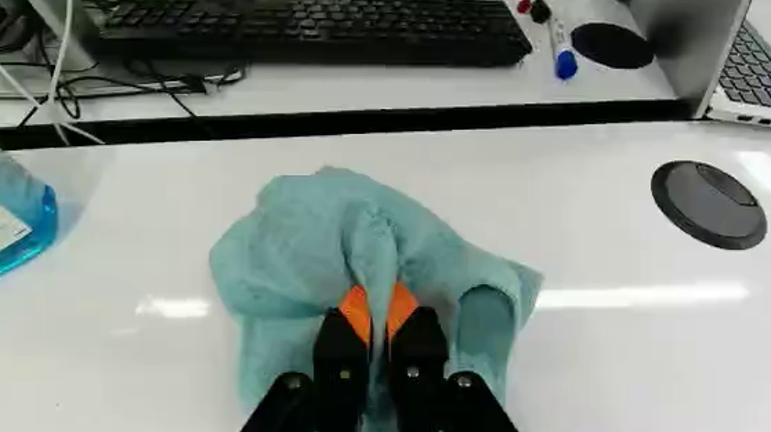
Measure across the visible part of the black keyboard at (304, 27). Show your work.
Physical span ≈ 42.3 cm
Edges: (104, 24), (523, 32)
Apparent span = √((523 - 104)² + (32 - 24)²) = 419 px
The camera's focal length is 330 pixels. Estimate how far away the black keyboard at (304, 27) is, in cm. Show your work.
Distance from the camera = focal length · physical span / apparent span = 330 · 42.3 / 419 = 33.3 cm
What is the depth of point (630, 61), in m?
0.352
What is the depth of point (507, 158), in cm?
28.8
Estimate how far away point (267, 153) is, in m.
0.289
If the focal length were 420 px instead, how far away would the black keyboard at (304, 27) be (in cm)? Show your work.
Distance from the camera = focal length · physical span / apparent span = 420 · 42.3 / 419 = 42.4 cm
